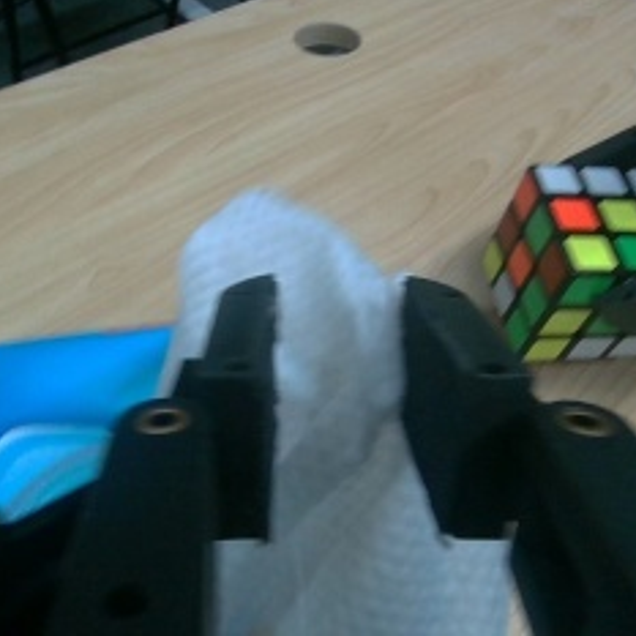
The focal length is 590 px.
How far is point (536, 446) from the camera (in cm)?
6.9
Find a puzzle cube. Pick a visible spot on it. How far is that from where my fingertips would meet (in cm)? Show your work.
Where the fingertips would meet: pixel (334, 348), depth ≈ 11.4 cm
Puzzle cube: pixel (596, 227), depth ≈ 21.6 cm
Ahead = object depth − fingertip depth = 21.6 − 11.4 = 10.2 cm
Right of the fingertips ≈ 10.5 cm
Down from the fingertips ≈ -3.7 cm
Total distance = √(ahead² + right² + down²) = √(10.2² + 10.5² + (-3.7)²) = 15.1 cm
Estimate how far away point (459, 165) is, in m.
0.352
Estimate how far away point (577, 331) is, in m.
0.233
